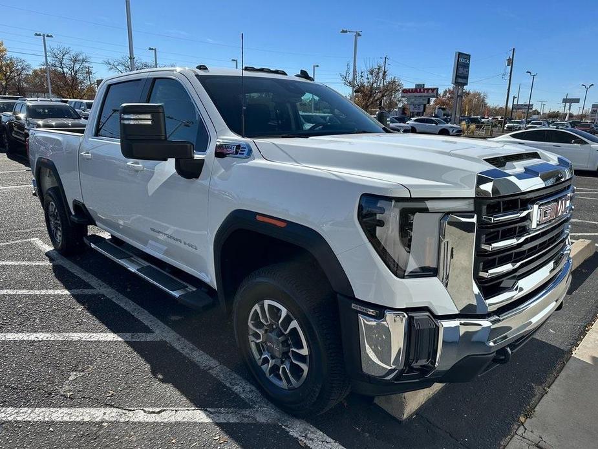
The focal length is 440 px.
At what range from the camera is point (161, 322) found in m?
3.83

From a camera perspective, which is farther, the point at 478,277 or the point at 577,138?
the point at 577,138

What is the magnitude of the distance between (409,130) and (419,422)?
3026 centimetres

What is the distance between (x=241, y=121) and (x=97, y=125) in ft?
7.30

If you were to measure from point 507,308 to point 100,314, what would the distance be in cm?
332

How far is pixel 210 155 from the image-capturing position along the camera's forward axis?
9.27 feet

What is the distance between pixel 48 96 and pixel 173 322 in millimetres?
59915

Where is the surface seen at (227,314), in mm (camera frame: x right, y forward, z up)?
(-478, 2975, -602)

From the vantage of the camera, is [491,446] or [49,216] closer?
[491,446]

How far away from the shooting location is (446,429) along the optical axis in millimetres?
2559

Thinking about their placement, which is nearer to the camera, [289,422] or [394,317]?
[394,317]

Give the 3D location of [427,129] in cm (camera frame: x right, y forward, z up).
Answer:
(957, 3309, 713)

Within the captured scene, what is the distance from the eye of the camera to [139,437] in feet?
8.10

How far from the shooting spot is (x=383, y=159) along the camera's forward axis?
2.19m

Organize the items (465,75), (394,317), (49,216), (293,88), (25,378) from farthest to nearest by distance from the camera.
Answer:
(465,75) > (49,216) > (293,88) > (25,378) > (394,317)

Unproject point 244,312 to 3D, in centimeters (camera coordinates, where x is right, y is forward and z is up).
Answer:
(-33, 271, -54)

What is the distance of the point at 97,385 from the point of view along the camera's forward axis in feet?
9.60

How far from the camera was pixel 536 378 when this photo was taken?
3.06 meters

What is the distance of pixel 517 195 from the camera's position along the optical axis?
6.76ft

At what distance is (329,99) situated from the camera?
382 cm

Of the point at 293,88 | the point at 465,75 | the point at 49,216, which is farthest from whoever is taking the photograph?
the point at 465,75

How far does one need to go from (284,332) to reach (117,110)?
2809 mm

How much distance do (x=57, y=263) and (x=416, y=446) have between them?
14.9 feet
